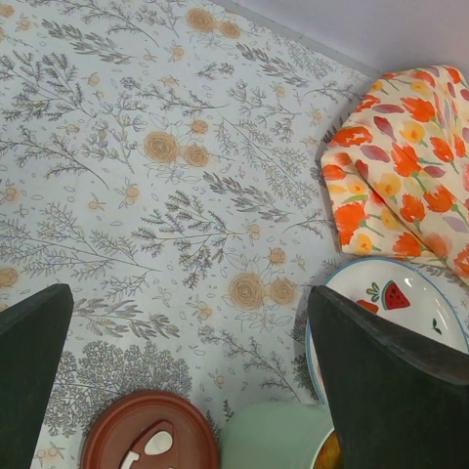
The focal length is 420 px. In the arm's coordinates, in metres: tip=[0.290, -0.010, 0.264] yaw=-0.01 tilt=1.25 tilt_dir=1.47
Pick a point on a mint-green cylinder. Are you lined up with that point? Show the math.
Mint-green cylinder: pixel (273, 435)
Where the gripper would land if lowered straight down: (116, 357)
Offset right in the picture ≈ 0.108 m
Offset up in the picture ≈ -0.061 m
Picture right, in the arm's axes = (cos(yaw), sin(yaw)) = (cos(-0.01), sin(-0.01)) = (1.000, -0.010)
Picture up, in the arm's axes = (-sin(yaw), cos(yaw)) = (0.010, 1.000)
Move = offset right · picture right + offset up · picture up = 0.108 · (1.000, -0.010) + (-0.061) · (0.010, 1.000) = (0.107, -0.062) m
Target = tip + move = (0.290, -0.010) + (0.107, -0.062) = (0.397, -0.072) m
Distance to move = √(0.107² + (-0.062)²) = 0.124 m
Lined up (within 0.02 m)? 0.124 ≥ 0.02, so no
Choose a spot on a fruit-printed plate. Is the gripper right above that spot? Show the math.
Fruit-printed plate: pixel (376, 280)
Where the gripper would land if lowered straight down: (116, 357)
Offset right in the picture ≈ 0.286 m
Offset up in the picture ≈ 0.090 m
Picture right, in the arm's axes = (cos(yaw), sin(yaw)) = (cos(-0.01), sin(-0.01)) = (1.000, -0.010)
Picture up, in the arm's axes = (-sin(yaw), cos(yaw)) = (0.010, 1.000)
Move = offset right · picture right + offset up · picture up = 0.286 · (1.000, -0.010) + 0.090 · (0.010, 1.000) = (0.287, 0.087) m
Target = tip + move = (0.290, -0.010) + (0.287, 0.087) = (0.577, 0.077) m
Distance to move = √(0.287² + 0.087²) = 0.300 m
Lined up (within 0.02 m)? 0.300 ≥ 0.02, so no
